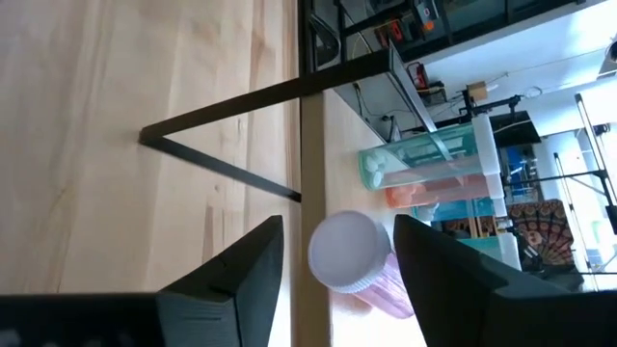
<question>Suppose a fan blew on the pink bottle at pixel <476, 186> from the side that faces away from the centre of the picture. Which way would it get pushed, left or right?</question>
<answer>Left.</answer>
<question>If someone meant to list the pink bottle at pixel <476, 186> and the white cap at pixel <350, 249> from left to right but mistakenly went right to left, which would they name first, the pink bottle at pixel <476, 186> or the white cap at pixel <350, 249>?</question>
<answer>The pink bottle.</answer>
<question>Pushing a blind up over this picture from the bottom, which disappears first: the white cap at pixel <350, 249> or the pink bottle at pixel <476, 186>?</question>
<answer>The white cap.</answer>
